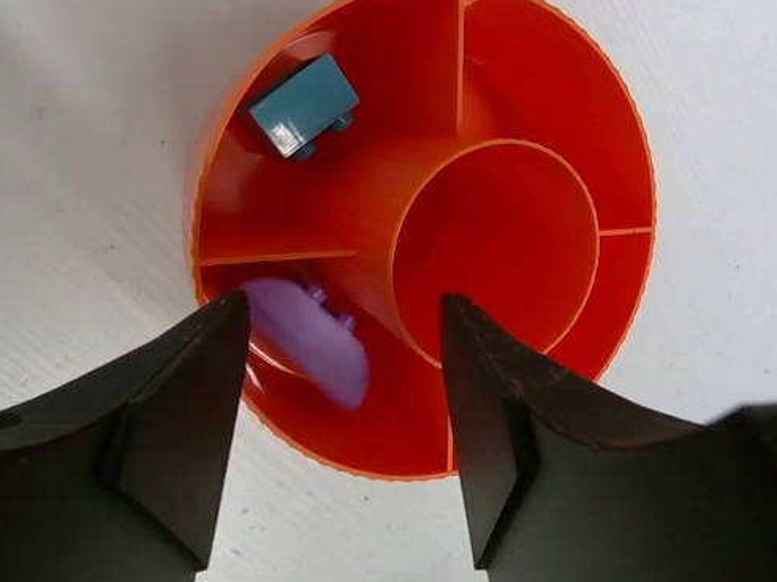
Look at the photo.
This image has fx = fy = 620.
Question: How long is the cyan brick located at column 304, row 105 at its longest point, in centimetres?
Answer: About 3.0 centimetres.

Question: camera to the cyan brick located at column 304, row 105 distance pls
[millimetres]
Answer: 189 millimetres from the camera.

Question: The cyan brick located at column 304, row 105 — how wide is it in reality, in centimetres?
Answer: Around 1.9 centimetres across.

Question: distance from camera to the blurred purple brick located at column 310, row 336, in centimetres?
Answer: Approximately 20.1 centimetres.

